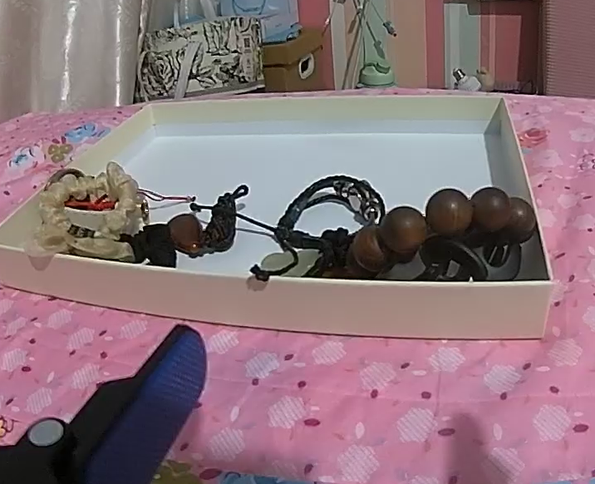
Input: Estimate depth: the surface at (285, 73).
1: 23.8 cm
2: 223.8 cm
3: 50.3 cm
4: 106.0 cm
Output: 4
Input: Compute the depth of the surface at (302, 446) in camera coordinates.
1: 18.9 cm
2: 12.9 cm
3: 27.5 cm
Output: 1
Input: Less than 9 cm from the camera: is that where the surface at (316, 288) is?
1: No
2: Yes
Output: 1
Input: I'd like the distance from the camera to the surface at (484, 215).
1: 30.9 cm
2: 20.8 cm
3: 46.0 cm
Output: 2
